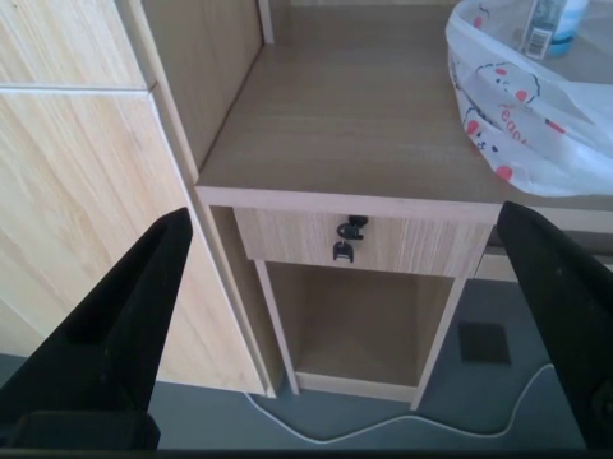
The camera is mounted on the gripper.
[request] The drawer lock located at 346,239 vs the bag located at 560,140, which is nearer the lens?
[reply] bag
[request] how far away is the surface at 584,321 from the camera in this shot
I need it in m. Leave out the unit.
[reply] 0.092
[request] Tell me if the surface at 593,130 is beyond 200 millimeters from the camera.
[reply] yes
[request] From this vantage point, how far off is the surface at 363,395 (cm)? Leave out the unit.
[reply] 94.5
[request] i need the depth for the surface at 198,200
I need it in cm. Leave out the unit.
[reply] 48.1
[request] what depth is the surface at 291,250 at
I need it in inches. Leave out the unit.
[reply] 20.7
